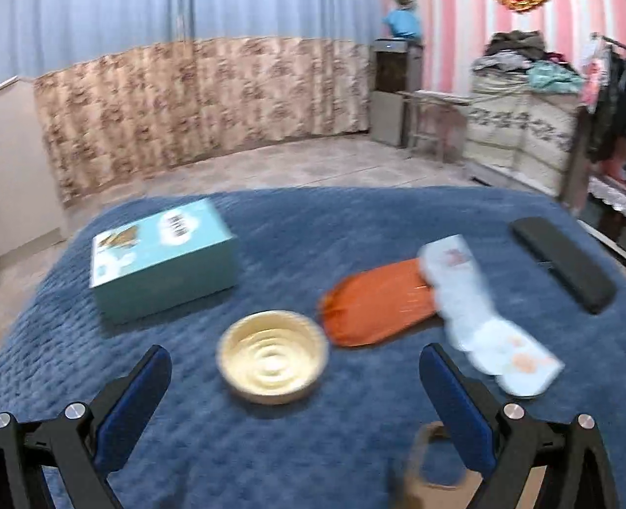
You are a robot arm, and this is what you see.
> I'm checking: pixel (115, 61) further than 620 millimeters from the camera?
yes
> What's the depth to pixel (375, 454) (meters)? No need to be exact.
0.13 meters
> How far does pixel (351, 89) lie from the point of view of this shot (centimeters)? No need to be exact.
255 centimeters
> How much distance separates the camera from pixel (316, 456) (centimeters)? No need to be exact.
13 centimeters
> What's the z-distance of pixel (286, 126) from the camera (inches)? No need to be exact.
97 inches
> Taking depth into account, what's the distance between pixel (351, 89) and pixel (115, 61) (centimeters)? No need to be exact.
203 centimeters
